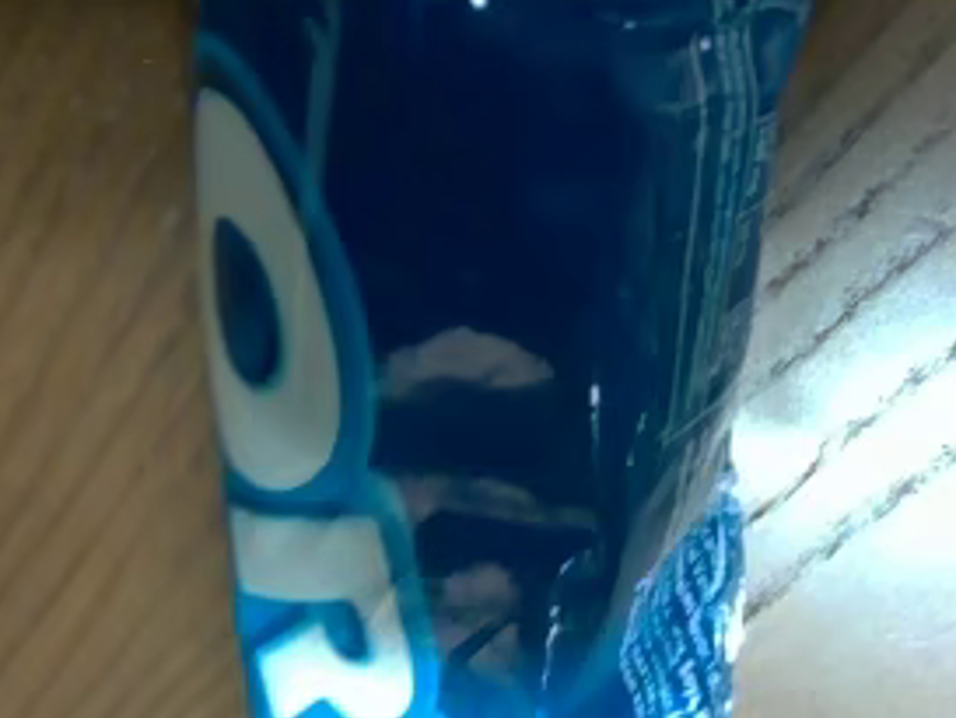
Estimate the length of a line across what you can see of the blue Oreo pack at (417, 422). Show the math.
Actual span ≈ 3.9 cm
Edge pixels: (218, 422), (726, 422)
Apparent span = 726 − 218 = 508 px
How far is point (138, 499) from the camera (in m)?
0.136
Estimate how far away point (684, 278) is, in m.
0.074
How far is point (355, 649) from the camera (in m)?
0.091
